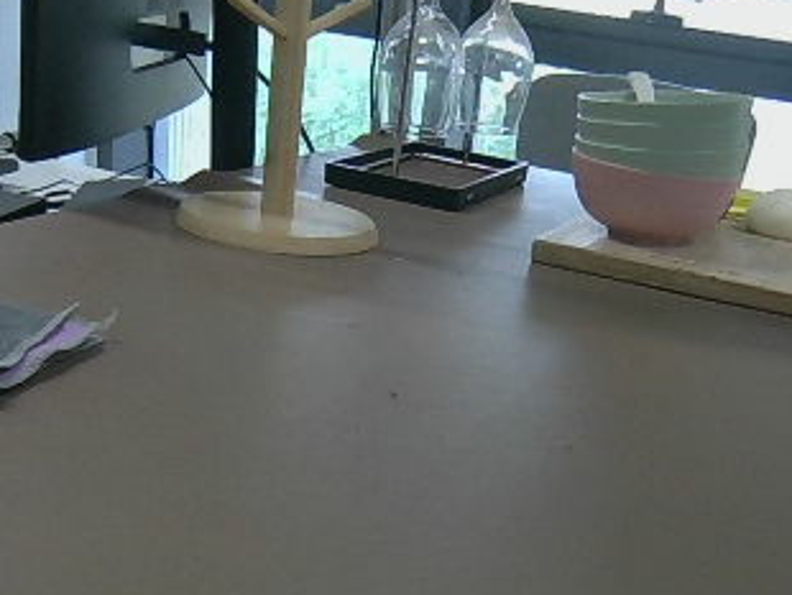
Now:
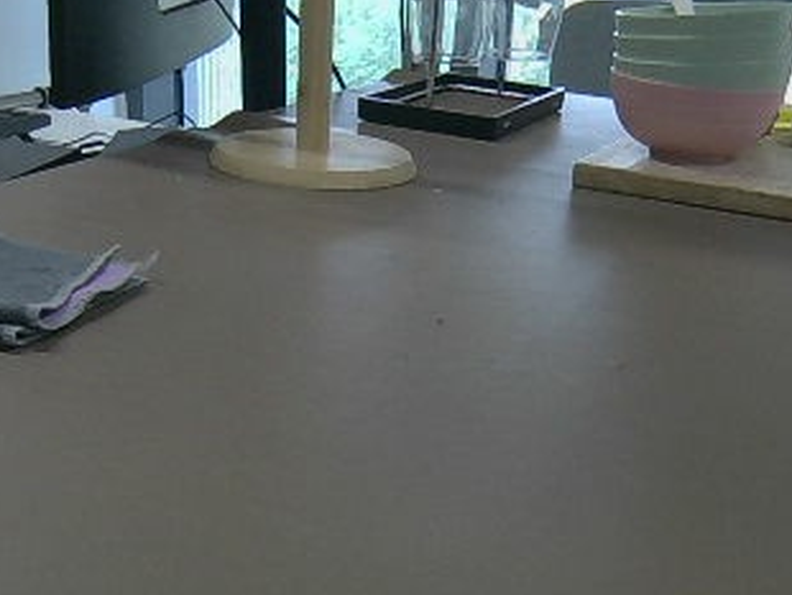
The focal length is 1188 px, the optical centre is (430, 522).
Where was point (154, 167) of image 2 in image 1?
[118, 223]
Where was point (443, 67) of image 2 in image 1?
[410, 137]
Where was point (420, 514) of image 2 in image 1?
[364, 592]
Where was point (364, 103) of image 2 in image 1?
[330, 168]
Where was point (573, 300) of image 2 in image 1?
[526, 377]
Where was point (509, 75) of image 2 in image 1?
[475, 147]
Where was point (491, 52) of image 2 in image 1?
[458, 124]
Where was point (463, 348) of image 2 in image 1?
[416, 423]
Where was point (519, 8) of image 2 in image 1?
[487, 82]
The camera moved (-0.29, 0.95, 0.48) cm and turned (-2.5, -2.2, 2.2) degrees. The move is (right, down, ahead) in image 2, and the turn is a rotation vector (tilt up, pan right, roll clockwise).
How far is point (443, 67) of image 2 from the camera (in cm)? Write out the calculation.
Same point in image 1: (410, 137)
Lens distortion: small
Corrected for the turn = (410, 137) rotated by (2.5, 2.2, -2.2) degrees = (440, 79)
Disparity in y = 79 - 67 = 12 px
Pixels from centre = 79 - 522 = -443 px
Depth = (focal length * move down - pixels from centre * move ahead) / disparity = (1188 * 0.95 - (-443) * 0.48) / 12 = (1128.6 - (-212.64)) / 12 = 1341.24 / 12 = 111.8 cm
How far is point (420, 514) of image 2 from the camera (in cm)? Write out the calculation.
Same point in image 1: (364, 592)
Lens distortion: small
Corrected for the turn = (364, 592) rotated by (2.5, 2.2, -2.2) degrees = (411, 542)
Disparity in y = 542 - 514 = 28 px
Pixels from centre = 542 - 522 = 20 px
Depth = (focal length * move down - pixels from centre * move ahead) / disparity = (1188 * 0.95 - 20 * 0.48) / 28 = (1128.6 - 9.6) / 28 = 1119 / 28 = 40.0 cm
